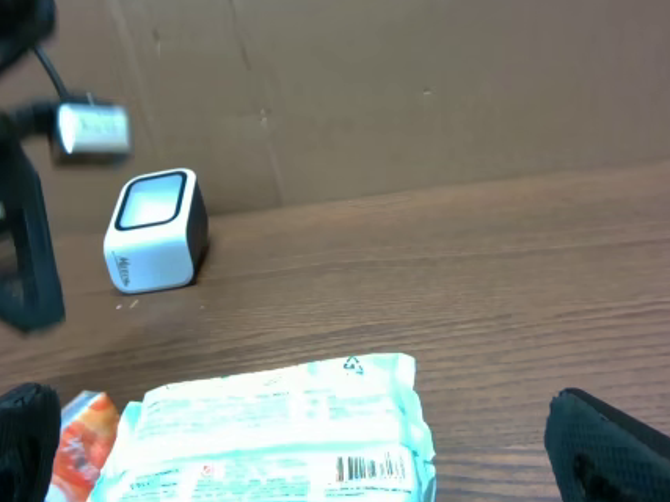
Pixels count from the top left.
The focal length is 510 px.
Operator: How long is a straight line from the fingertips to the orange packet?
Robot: ~25.2 centimetres
